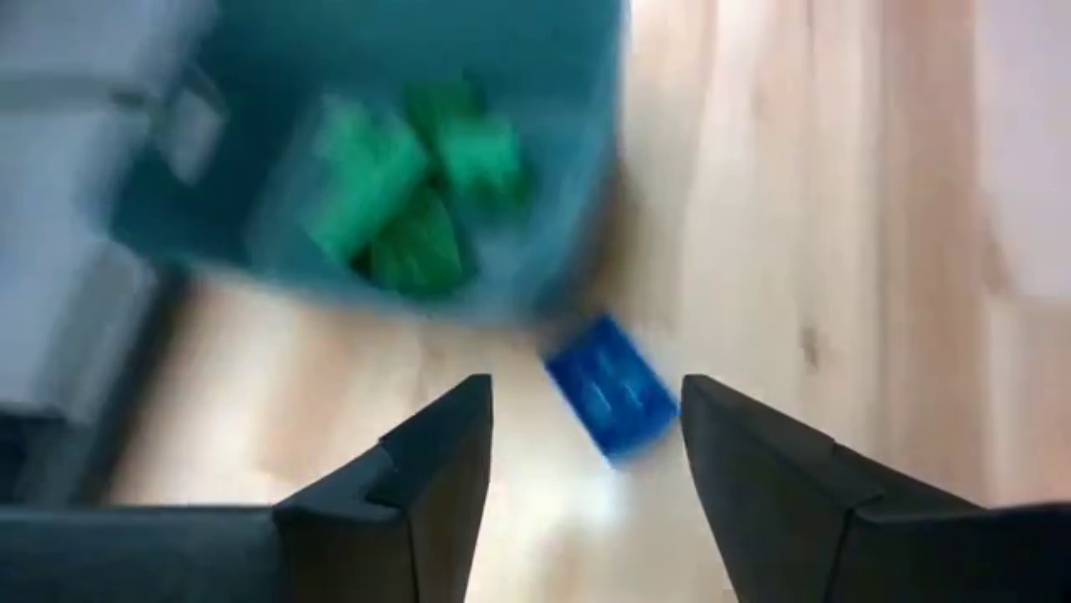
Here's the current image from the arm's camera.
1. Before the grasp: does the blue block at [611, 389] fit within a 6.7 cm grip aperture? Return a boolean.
true
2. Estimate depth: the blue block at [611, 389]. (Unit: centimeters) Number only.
20.6
